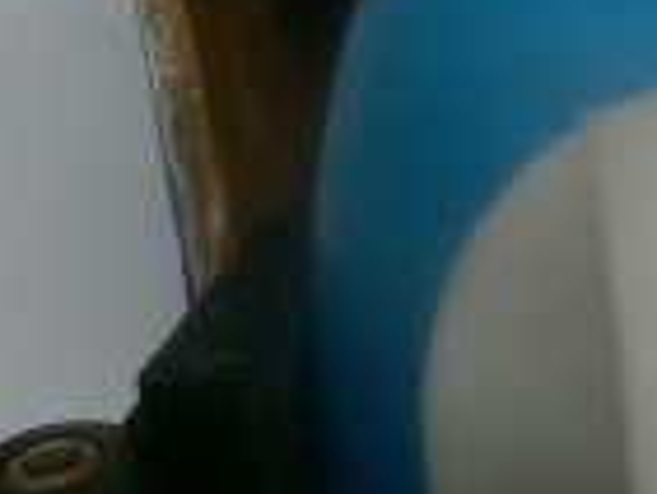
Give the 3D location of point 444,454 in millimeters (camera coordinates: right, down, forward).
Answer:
(8, 13, 66)

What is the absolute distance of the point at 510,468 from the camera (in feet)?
0.20

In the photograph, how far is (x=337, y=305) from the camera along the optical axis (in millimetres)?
82

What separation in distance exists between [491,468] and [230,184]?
94mm

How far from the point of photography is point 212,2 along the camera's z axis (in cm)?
16.2

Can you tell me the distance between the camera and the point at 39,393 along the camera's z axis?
331 mm

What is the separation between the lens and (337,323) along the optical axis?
0.267 feet

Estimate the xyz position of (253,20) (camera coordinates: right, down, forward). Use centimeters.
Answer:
(-1.3, -4.1, 18.8)

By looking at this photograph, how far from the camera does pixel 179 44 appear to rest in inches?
5.64

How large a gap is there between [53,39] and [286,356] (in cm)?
26.7

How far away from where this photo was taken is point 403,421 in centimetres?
7.6

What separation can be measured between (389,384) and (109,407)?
0.26 meters

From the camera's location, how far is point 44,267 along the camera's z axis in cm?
32.8

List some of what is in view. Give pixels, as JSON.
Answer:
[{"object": "white cap", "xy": [640, 109]}]

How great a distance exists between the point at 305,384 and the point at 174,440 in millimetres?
11
